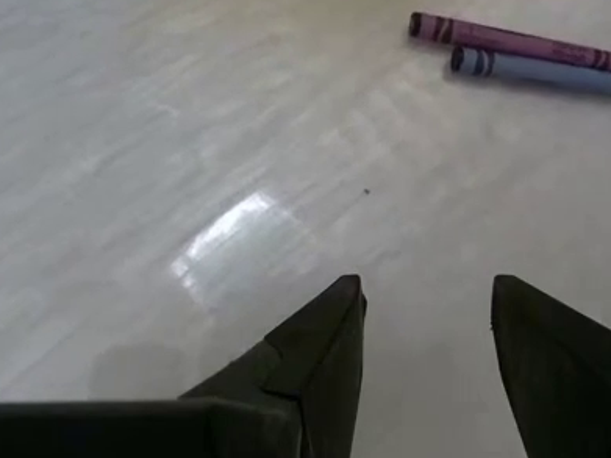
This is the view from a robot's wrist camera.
| move to the grey-blue crayon at [564, 75] in tool frame | 0.056 m right; 0.040 m up; 0.091 m forward |
| distance, fingertips to the purple crayon at [525, 39] | 0.114 m |
